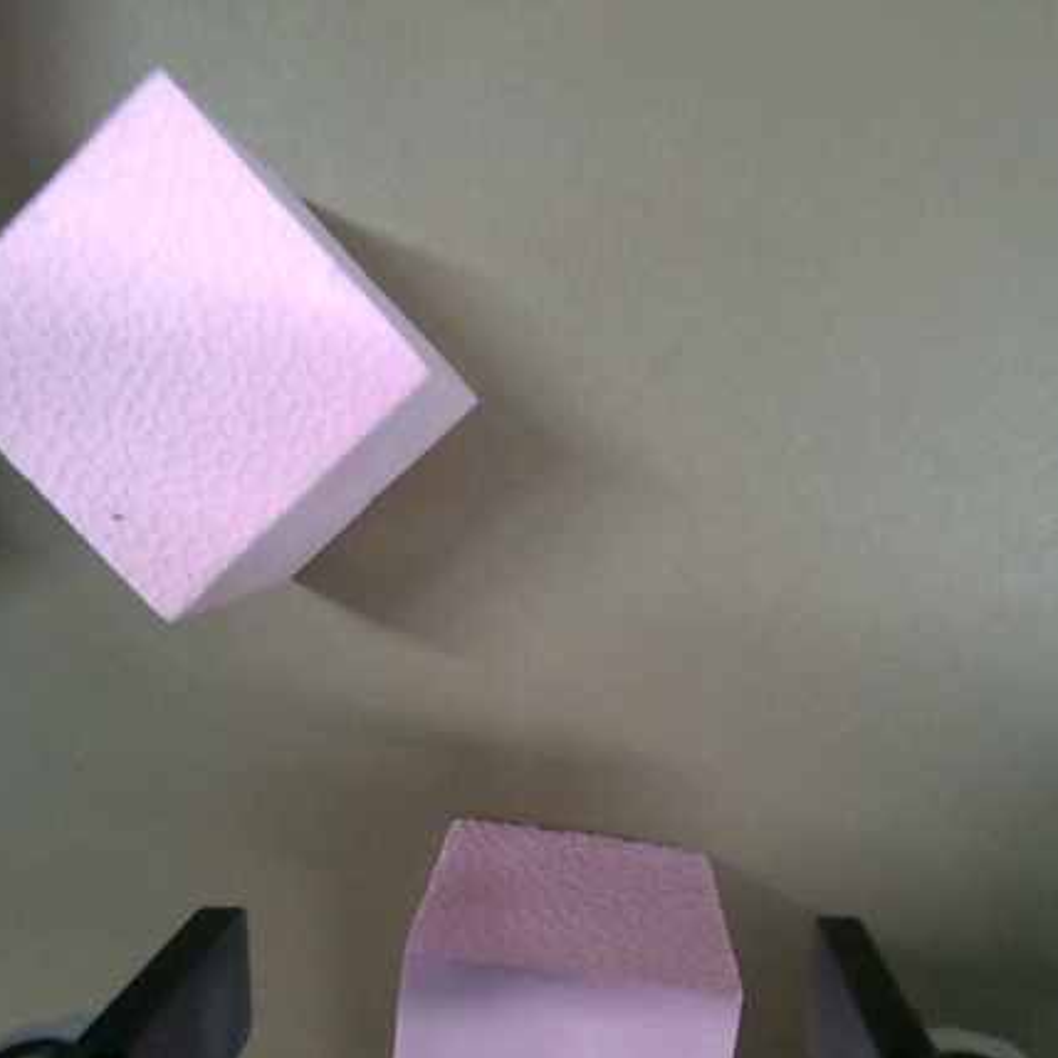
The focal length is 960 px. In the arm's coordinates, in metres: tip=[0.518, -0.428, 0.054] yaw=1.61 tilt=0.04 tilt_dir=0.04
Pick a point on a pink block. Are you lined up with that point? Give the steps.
Pink block: at (562, 1004)
Going straight down, the gripper lands at: (533, 948)
Gap right in the image ≈ 0.006 m
Gap up in the image ≈ -0.007 m
Image right, in the arm's axes = (cos(yaw), sin(yaw)) = (cos(1.61), sin(1.61)) = (-0.039, 0.999)
Image up, in the arm's axes = (-sin(yaw), cos(yaw)) = (-0.999, -0.039)
Move = gap right × image right + gap up × image up = 0.006 × (-0.039, 0.999) + (-0.007) × (-0.999, -0.039) = (0.007, 0.006) m
Goal = tip + move = (0.518, -0.428) + (0.007, 0.006) = (0.525, -0.422) m
Length of the move = √(0.007² + 0.006²) = 0.009 m
Lined up (within 0.02 m)? 0.009 < 0.02, so yes
